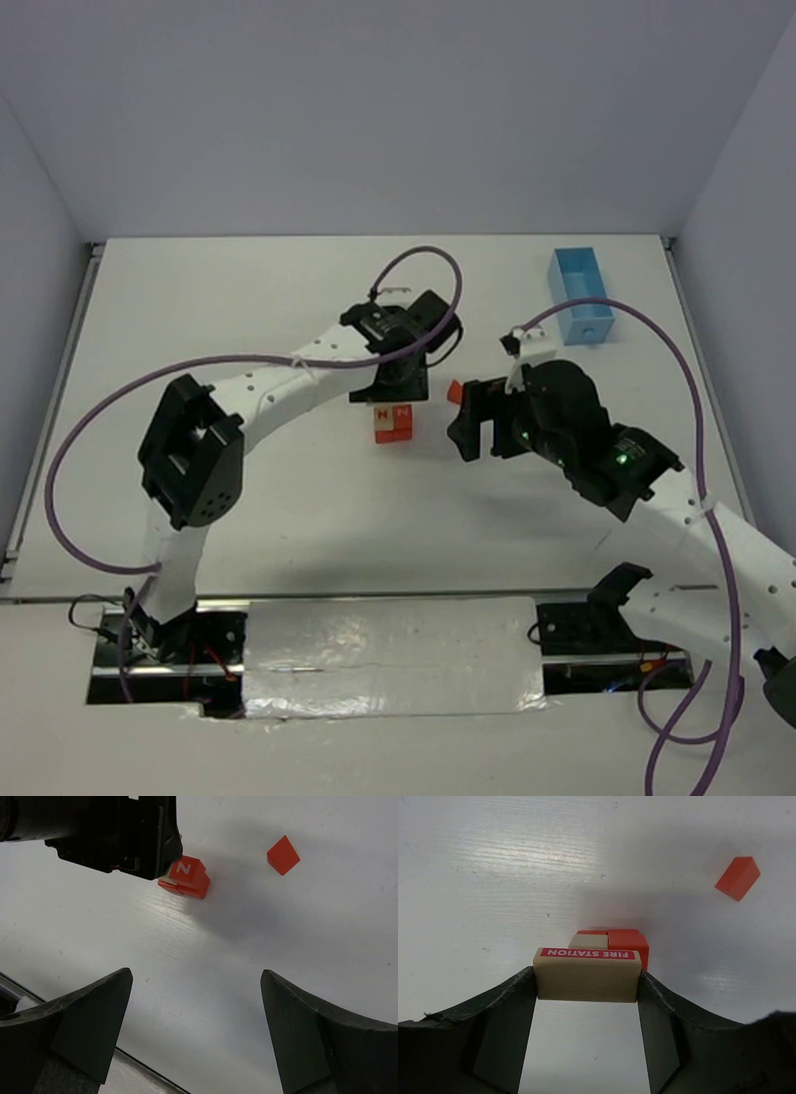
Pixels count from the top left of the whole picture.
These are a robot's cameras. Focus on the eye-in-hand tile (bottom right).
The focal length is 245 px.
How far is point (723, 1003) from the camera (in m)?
0.257
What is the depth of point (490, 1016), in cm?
8.3
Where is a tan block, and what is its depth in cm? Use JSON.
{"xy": [585, 973], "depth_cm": 13.7}
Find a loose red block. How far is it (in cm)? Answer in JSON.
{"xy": [737, 877], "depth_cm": 19.0}
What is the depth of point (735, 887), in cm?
19.4
